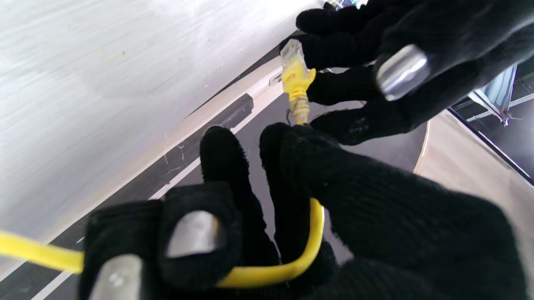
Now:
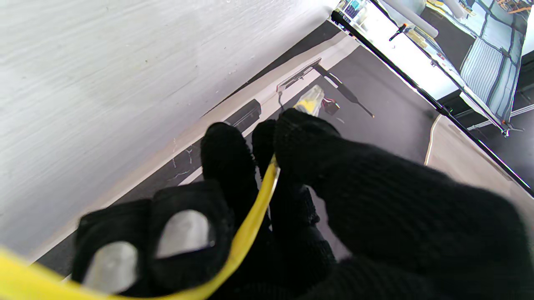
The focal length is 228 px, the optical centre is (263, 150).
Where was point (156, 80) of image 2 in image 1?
[137, 73]
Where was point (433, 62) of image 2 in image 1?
hidden
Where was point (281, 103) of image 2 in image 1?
[274, 97]
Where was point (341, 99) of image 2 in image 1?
hidden
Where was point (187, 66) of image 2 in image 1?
[169, 59]
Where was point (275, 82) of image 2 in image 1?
[267, 76]
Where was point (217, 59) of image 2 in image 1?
[202, 52]
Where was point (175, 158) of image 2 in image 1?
[167, 154]
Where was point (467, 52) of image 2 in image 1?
hidden
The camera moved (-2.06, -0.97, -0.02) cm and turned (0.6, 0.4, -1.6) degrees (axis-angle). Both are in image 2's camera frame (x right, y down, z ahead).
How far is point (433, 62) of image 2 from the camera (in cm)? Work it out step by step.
Match in image 1: hidden, so can't triangulate
Depth ≈ 128.9 cm
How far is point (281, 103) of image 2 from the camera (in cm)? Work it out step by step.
Match in image 1: (274, 97)
Lens distortion: small
With the camera's turn undone = (274, 97) rotated by (-0.6, -0.4, 1.6) degrees = (274, 100)
Parallax in x = 274 - 281 = -7 px, too small to triangulate
Depth ≈ 62.4 cm
